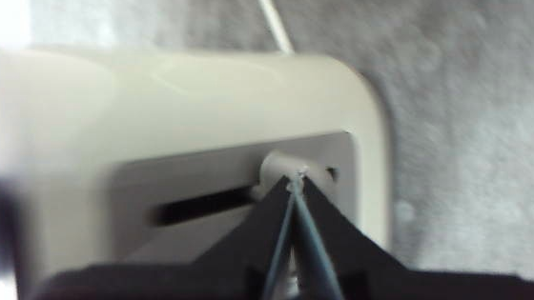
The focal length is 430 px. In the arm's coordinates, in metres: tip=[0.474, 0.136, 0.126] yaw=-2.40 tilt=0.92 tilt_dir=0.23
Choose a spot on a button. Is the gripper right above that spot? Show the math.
Button: pixel (274, 162)
Spot straight below the gripper: (464, 163)
Error right in the picture ≈ -0.021 m
Error up in the picture ≈ 0.004 m
Picture right, in the arm's axes = (cos(yaw), sin(yaw)) = (cos(-2.40), sin(-2.40)) = (-0.737, -0.675)
Picture up, in the arm's axes = (-sin(yaw), cos(yaw)) = (0.675, -0.737)
Move = error right * picture right + error up * picture up = -0.021 * (-0.737, -0.675) + 0.004 * (0.675, -0.737) = (0.018, 0.011) m
Goal = tip + move = (0.474, 0.136) + (0.018, 0.011) = (0.492, 0.147) m
Distance to move = sqrt(0.018^2 + 0.011^2) = 0.021 m
Lined up (within 0.02 m)? 0.021 >= 0.02, so no
